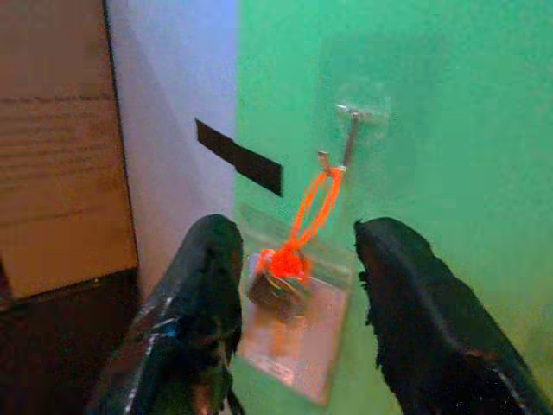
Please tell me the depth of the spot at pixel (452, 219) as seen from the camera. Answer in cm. 11.4
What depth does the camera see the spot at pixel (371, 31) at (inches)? 4.8
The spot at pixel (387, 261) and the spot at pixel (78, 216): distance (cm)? 50.6
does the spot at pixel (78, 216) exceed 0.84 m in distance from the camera no
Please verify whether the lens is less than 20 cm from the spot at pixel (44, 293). no
